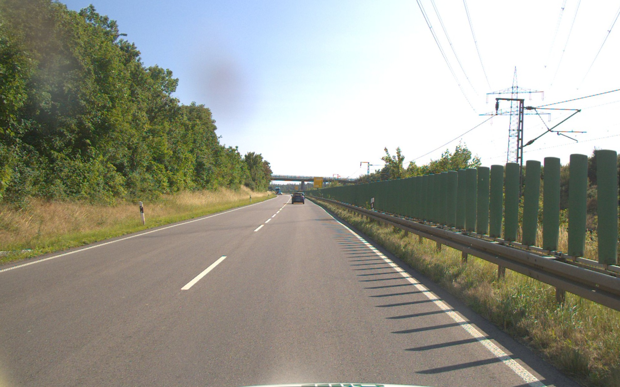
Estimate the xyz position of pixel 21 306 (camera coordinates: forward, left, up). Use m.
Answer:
(6.78, 3.82, -1.45)

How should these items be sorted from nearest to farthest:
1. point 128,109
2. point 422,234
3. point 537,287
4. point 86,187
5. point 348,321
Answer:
point 348,321 → point 537,287 → point 422,234 → point 86,187 → point 128,109

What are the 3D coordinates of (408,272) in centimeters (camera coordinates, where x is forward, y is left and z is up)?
(995, -178, -150)

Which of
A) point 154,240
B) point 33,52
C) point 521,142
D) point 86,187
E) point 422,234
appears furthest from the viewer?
point 521,142

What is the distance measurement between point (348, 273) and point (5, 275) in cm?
615

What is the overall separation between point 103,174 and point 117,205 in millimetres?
2715

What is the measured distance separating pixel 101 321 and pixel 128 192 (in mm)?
26915

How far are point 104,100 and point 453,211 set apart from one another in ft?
58.9

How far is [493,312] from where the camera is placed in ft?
21.8

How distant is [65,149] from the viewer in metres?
23.1

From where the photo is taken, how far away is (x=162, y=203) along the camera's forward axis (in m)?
35.7

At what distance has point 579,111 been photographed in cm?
3030

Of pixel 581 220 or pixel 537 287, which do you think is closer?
pixel 581 220

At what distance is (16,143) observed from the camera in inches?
783

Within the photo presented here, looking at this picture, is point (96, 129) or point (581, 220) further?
point (96, 129)

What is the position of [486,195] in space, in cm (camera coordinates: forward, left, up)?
(962, -316, -9)

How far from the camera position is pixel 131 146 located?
32.6 metres

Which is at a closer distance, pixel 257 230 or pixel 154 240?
pixel 154 240

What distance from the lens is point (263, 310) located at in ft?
22.4

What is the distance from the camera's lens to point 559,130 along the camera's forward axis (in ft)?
98.5

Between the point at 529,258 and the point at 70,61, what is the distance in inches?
913

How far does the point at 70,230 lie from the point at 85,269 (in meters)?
9.00

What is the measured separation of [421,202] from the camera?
1473 cm
